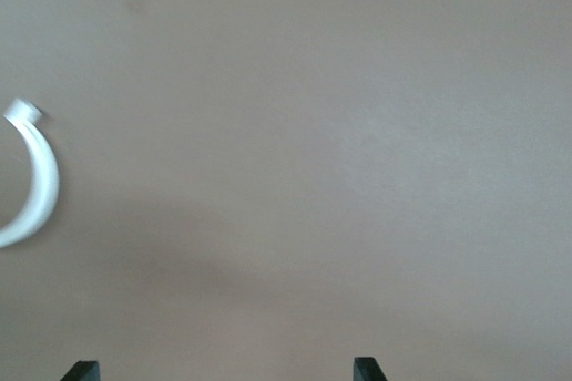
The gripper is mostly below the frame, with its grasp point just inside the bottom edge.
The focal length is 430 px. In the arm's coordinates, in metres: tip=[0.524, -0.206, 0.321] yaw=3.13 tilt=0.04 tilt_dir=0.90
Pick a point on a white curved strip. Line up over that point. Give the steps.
White curved strip: pixel (22, 113)
Going straight down, the gripper lands at: (254, 227)
Gap right in the image ≈ -0.256 m
Gap up in the image ≈ 0.134 m
Image right, in the arm's axes = (cos(yaw), sin(yaw)) = (cos(3.13), sin(3.13)) = (-1.000, 0.012)
Image up, in the arm's axes = (-sin(yaw), cos(yaw)) = (-0.012, -1.000)
Move = gap right * image right + gap up * image up = -0.256 * (-1.000, 0.012) + 0.134 * (-0.012, -1.000) = (0.254, -0.137) m
Target = tip + move = (0.524, -0.206) + (0.254, -0.137) = (0.778, -0.343) m
Distance to move = sqrt(0.254^2 + (-0.137)^2) = 0.289 m
Lined up already (within 0.02 m)? 0.289 >= 0.02, so no
